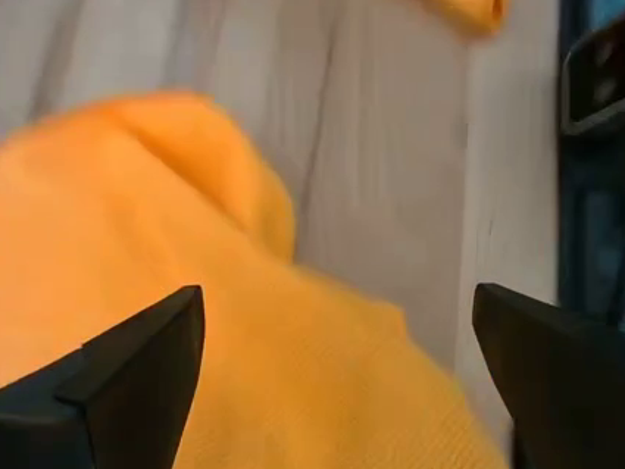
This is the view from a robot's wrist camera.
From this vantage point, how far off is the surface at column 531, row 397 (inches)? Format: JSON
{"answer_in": 3.4}

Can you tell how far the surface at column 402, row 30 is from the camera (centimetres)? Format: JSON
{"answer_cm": 23.8}

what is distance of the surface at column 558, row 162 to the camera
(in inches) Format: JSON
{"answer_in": 9.3}

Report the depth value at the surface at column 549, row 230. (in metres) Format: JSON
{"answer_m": 0.229}

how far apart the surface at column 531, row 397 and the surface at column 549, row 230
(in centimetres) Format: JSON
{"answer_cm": 16.4}

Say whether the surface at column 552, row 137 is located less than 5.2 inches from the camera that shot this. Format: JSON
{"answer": false}

